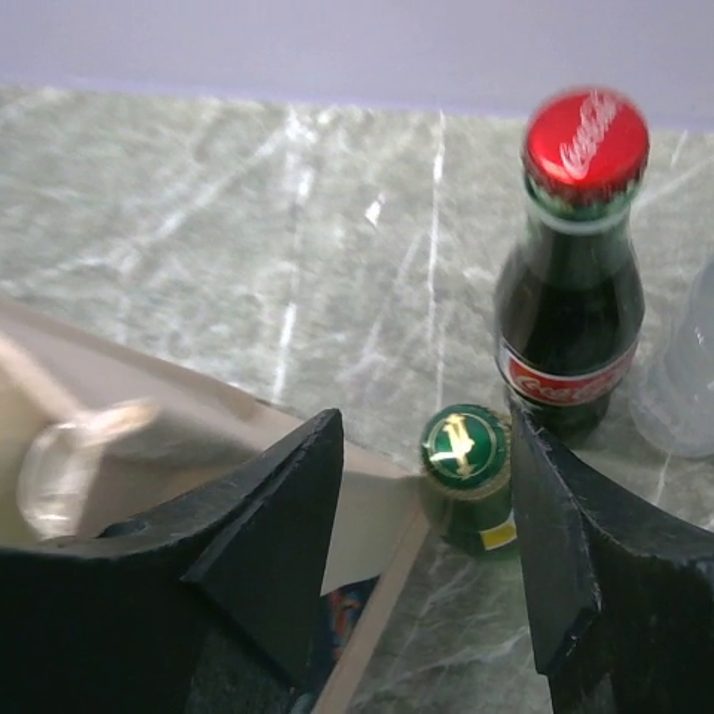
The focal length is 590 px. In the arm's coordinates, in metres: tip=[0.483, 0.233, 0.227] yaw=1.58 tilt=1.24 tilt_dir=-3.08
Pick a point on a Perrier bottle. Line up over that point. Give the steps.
Perrier bottle: pixel (464, 445)
Spot straight below the gripper: (438, 443)
Offset right in the image ~ 0.008 m
Offset up in the image ~ -0.001 m
Image right, in the arm's axes = (cos(yaw), sin(yaw)) = (cos(1.58), sin(1.58)) = (-0.009, 1.000)
Image up, in the arm's axes = (-sin(yaw), cos(yaw)) = (-1.000, -0.009)
Move = offset right * image right + offset up * image up = 0.008 * (-0.009, 1.000) + (-0.001) * (-1.000, -0.009) = (0.001, 0.008) m
Target = tip + move = (0.483, 0.233) + (0.001, 0.008) = (0.484, 0.241) m
Distance to move = sqrt(0.001**2 + 0.008**2) = 0.008 m
Lined up before moving (within 0.02 m)? 0.008 < 0.02, so yes
